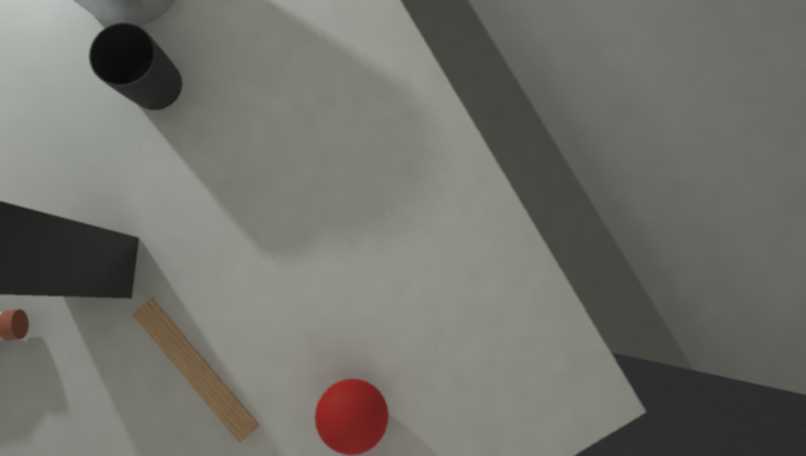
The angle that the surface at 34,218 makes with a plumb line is 0 deg.
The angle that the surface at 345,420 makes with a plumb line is 83 deg.
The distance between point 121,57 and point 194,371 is 33.5 centimetres.
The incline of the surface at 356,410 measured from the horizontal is 21 deg.
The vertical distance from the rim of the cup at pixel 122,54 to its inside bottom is 8.1 centimetres.
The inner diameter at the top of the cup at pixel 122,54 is 6.0 centimetres.
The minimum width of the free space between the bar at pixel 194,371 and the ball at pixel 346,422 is 6.7 centimetres.
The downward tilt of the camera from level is 83 deg.
